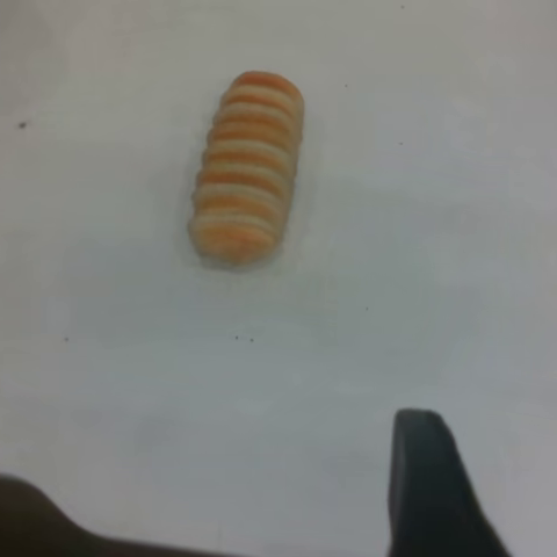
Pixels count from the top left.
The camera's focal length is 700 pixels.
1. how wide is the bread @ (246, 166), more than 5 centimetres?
Yes
